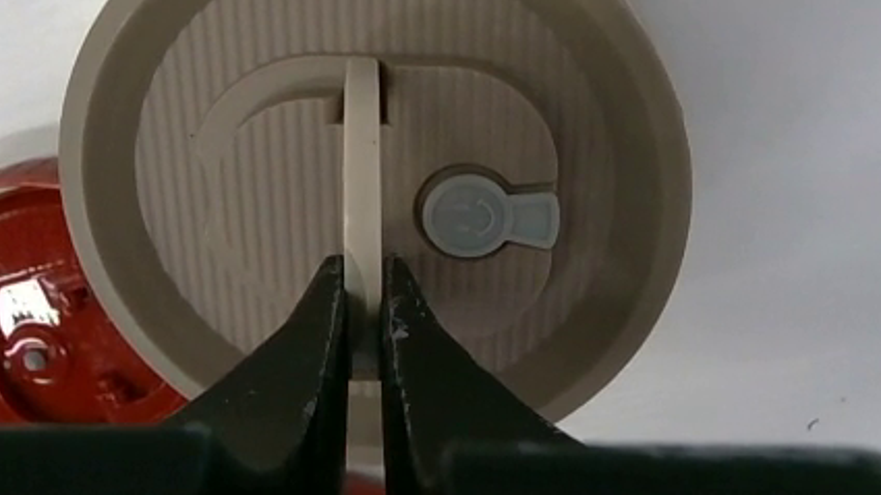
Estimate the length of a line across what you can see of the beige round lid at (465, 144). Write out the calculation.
True size: about 11.2 cm
Edge pixels: (66, 117), (686, 159)
Size in the image = sqrt((686 - 66)^2 + (159 - 117)^2) = 621 px
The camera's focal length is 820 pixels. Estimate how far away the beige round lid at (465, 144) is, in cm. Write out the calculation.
Distance from the camera = focal length * true size / size in the image = 820 * 11.2 / 621 = 14.8 cm
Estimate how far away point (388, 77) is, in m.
0.142
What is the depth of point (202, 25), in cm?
14.6
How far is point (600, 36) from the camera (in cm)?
13.9
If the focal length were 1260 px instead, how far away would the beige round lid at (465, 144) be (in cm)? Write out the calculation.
Distance from the camera = focal length * true size / size in the image = 1260 * 11.2 / 621 = 22.7 cm
